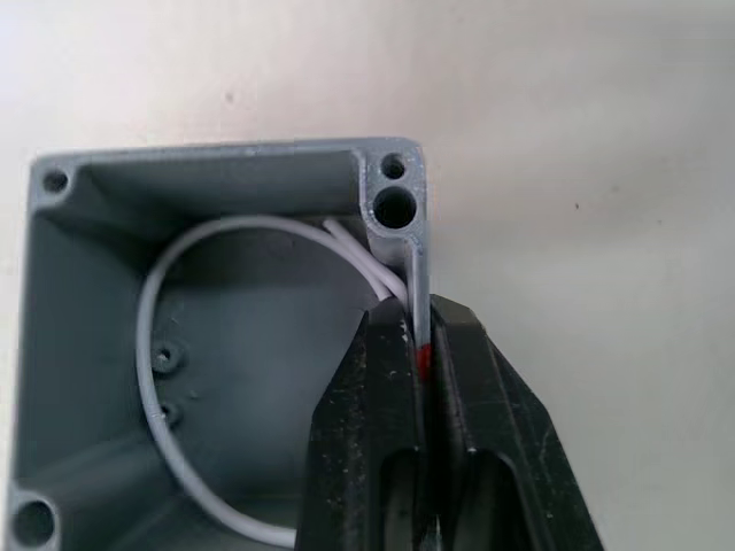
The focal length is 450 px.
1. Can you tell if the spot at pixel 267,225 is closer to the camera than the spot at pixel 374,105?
Yes
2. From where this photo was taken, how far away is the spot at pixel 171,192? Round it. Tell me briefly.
4 inches, roughly.
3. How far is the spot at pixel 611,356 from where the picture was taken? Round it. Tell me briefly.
Depth: 5 inches.
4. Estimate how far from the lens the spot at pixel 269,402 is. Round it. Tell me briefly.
It's roughly 4 inches from the lens.
